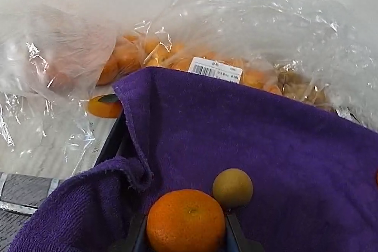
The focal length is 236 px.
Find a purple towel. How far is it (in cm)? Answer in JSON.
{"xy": [285, 156], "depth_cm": 20.8}
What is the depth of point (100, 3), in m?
0.264
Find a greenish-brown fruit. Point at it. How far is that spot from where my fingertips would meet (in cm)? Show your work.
Where the fingertips would meet: pixel (184, 221), depth ≈ 13.1 cm
Greenish-brown fruit: pixel (232, 188), depth ≈ 14.6 cm
Ahead = object depth - fingertip depth = 14.6 - 13.1 = 1.5 cm
Right of the fingertips ≈ 3.0 cm
Down from the fingertips ≈ -1.7 cm
Straight-line distance = √(ahead² + right² + down²) = √(1.5² + 3.0² + (-1.7)²) = 3.8 cm
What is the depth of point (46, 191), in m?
0.140
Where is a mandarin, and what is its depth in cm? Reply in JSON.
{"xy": [185, 227], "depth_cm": 9.9}
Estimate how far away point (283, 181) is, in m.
0.185
